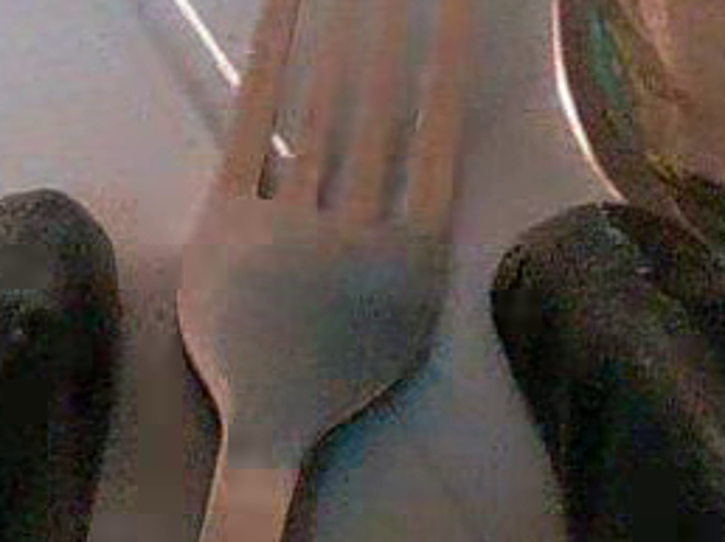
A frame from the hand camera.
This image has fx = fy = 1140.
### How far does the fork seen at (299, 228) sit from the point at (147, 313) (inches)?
0.6

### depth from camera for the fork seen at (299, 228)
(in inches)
4.0

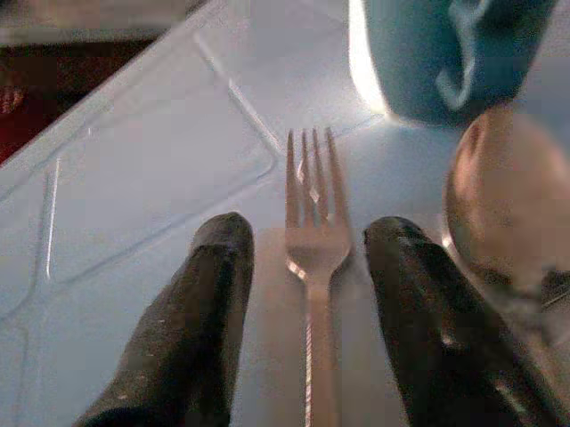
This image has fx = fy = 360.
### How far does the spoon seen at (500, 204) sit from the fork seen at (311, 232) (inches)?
2.2

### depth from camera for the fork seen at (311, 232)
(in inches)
4.7

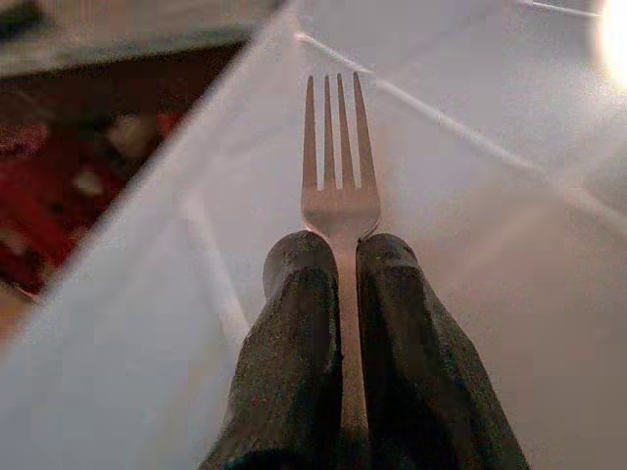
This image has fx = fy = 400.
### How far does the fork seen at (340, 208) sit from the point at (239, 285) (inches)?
1.4

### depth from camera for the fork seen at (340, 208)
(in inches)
4.4

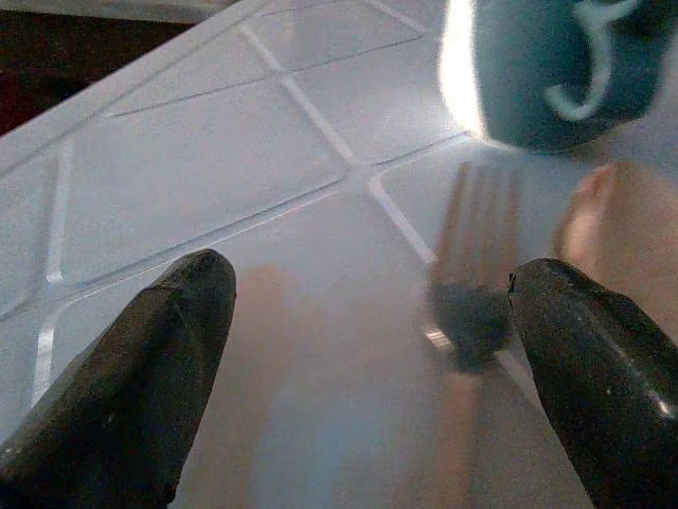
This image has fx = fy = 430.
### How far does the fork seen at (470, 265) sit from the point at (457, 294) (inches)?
0.5

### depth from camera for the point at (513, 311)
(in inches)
3.8

